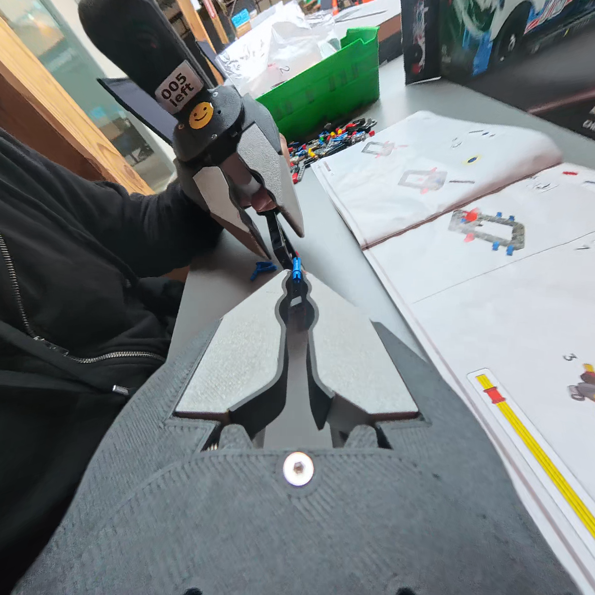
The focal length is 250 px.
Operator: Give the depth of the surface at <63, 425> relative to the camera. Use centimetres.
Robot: 22 cm.
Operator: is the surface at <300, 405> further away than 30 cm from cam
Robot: No.
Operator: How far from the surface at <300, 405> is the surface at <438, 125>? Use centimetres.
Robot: 41 cm.
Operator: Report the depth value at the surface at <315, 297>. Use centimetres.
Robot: 11 cm.
